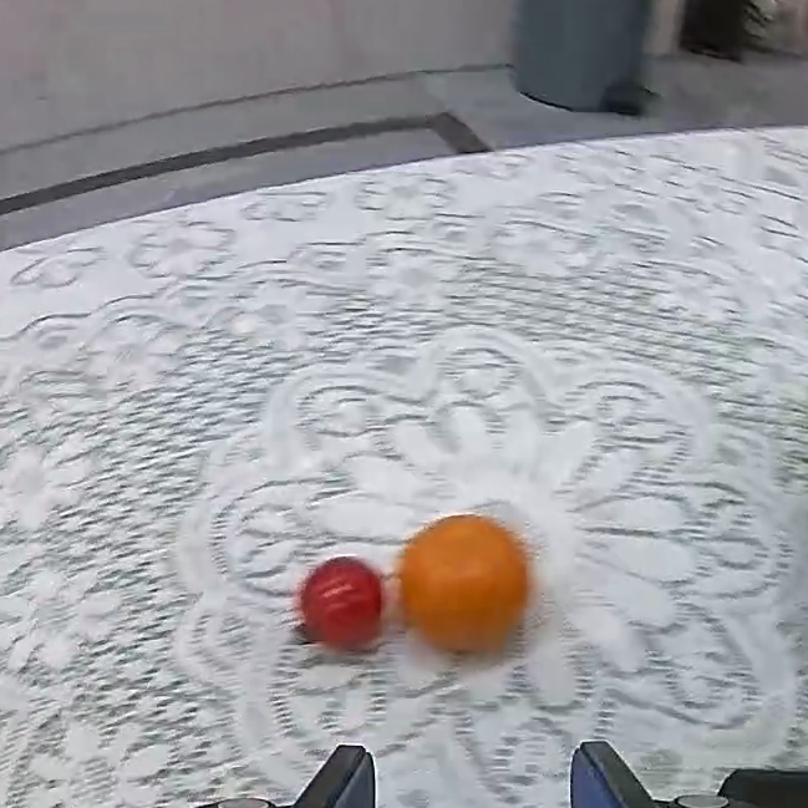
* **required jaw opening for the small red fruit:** 1.2 inches
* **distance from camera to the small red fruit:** 12.4 inches
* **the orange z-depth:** 12.2 inches
